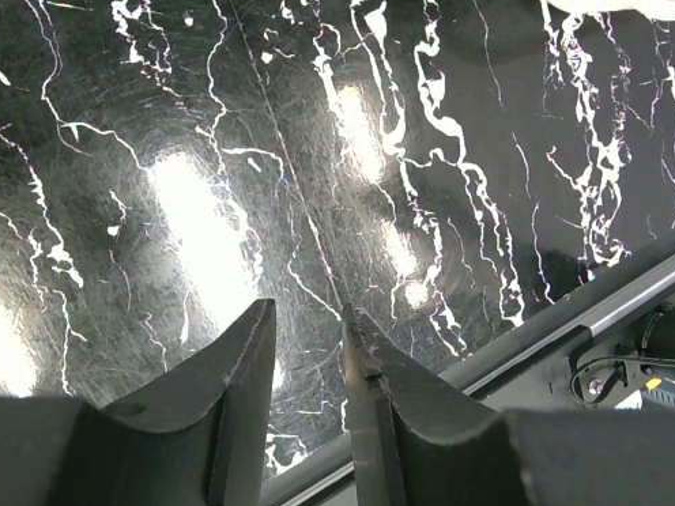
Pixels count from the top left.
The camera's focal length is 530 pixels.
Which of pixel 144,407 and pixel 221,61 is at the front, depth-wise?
Pixel 144,407.
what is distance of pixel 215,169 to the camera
Roughly 12.4 inches.
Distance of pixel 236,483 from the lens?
Roughly 3.2 inches.
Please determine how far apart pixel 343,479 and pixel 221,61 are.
Roughly 11.7 inches.
